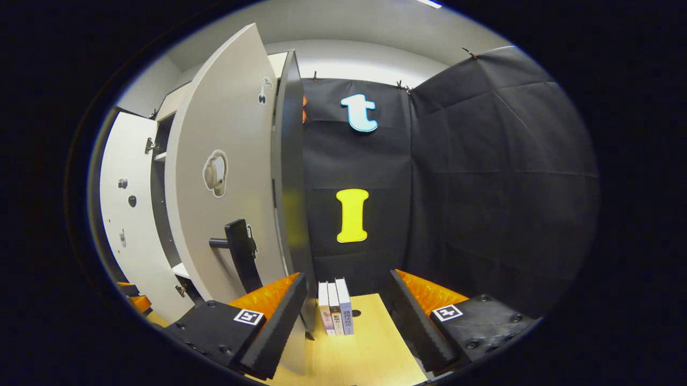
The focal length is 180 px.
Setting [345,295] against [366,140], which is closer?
[345,295]

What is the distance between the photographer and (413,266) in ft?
2.87

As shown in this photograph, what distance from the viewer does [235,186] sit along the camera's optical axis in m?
0.18

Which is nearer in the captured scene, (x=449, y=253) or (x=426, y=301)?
(x=426, y=301)

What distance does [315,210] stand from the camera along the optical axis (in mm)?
826

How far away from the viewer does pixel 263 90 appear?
227mm

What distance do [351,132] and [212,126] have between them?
79.2 centimetres

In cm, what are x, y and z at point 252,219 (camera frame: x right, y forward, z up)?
(-13.2, 22.0, -3.6)

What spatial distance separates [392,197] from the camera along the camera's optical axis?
89.6 cm

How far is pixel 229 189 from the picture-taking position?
16.2cm

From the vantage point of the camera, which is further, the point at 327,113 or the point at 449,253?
the point at 327,113

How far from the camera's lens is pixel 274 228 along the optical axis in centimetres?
31.7

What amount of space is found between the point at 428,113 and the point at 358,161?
500 millimetres

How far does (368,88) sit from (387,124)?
30.3 cm

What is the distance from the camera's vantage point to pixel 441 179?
69.9 cm

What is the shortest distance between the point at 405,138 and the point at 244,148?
2.962ft

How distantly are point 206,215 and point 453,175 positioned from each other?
2.612 feet

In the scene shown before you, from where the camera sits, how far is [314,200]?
821mm

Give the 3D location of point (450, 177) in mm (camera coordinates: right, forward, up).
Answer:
(468, 643, 101)

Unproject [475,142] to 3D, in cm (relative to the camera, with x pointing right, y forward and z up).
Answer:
(51.4, 48.6, 24.2)

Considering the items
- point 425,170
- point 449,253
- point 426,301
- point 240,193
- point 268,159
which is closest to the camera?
point 426,301

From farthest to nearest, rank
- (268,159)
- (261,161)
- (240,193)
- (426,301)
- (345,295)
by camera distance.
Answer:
1. (345,295)
2. (268,159)
3. (261,161)
4. (240,193)
5. (426,301)

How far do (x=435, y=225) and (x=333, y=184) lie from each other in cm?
55.4
